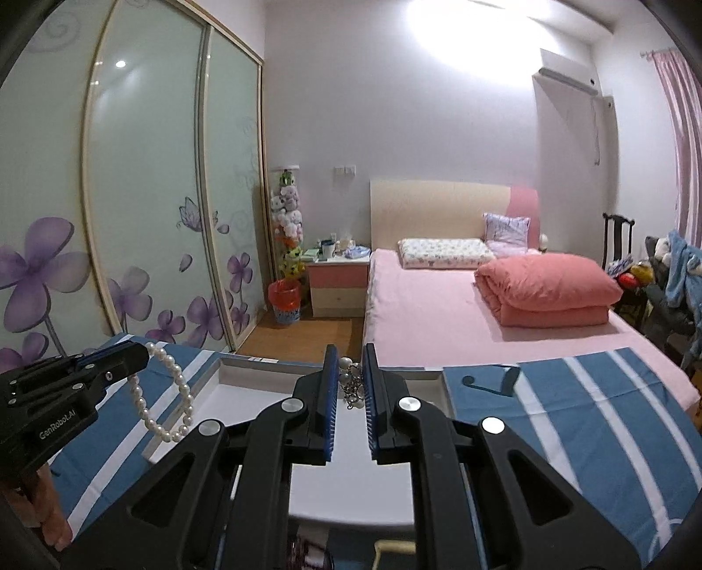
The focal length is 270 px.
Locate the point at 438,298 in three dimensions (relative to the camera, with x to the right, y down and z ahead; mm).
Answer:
(448, 69, 1325)

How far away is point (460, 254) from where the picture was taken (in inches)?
66.56

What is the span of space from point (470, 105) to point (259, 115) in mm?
1771

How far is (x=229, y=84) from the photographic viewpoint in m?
1.361

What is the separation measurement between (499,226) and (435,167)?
0.696 metres

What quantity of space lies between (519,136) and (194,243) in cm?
259.3

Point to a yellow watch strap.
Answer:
[395,546]

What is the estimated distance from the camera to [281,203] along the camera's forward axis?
198.6cm

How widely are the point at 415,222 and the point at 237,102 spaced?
1669 mm

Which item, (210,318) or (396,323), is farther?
(210,318)

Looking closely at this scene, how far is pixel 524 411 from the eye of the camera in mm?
269

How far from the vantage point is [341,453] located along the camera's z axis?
0.250m

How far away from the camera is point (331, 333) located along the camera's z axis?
1.907m

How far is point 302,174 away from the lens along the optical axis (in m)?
2.089

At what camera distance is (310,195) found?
7.038 feet

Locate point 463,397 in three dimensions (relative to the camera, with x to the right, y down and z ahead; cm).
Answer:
(15.1, 15.0, 31.6)

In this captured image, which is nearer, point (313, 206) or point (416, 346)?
point (416, 346)

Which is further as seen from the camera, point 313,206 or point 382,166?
point 313,206
